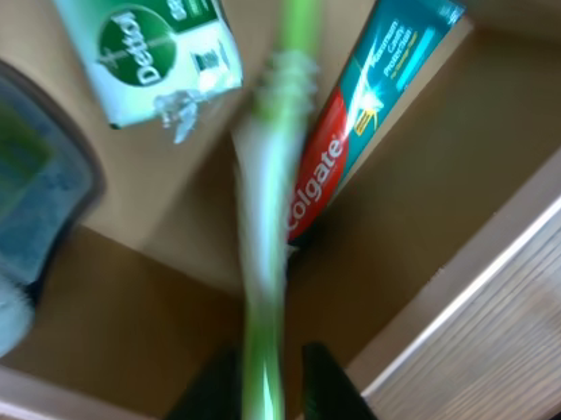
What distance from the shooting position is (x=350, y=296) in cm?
17.3

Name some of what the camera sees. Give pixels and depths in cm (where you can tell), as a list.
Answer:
- toothpaste tube (373,106): 19.4 cm
- green packet (145,38): 15.3 cm
- green toothbrush (272,214)

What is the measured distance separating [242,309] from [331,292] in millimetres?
74

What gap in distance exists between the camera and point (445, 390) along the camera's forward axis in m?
0.31

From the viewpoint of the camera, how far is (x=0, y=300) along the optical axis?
0.390 ft

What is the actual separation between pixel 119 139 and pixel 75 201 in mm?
41

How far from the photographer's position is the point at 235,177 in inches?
8.35

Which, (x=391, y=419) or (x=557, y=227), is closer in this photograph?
(x=557, y=227)

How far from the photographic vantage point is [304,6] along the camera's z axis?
179 mm

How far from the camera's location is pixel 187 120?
0.16 metres

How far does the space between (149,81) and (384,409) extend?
10.75 inches

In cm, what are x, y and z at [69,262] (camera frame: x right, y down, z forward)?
(-9.3, 2.3, 19.1)

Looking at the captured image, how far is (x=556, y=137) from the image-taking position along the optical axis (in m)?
0.13

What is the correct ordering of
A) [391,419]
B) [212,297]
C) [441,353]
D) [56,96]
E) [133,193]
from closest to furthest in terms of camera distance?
[56,96] → [133,193] → [212,297] → [441,353] → [391,419]

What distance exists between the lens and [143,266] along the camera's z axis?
0.22 m

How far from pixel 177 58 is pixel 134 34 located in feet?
0.05

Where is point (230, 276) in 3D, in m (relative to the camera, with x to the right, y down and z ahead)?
(-0.027, 0.036, 0.241)

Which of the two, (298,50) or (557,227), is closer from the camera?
(298,50)
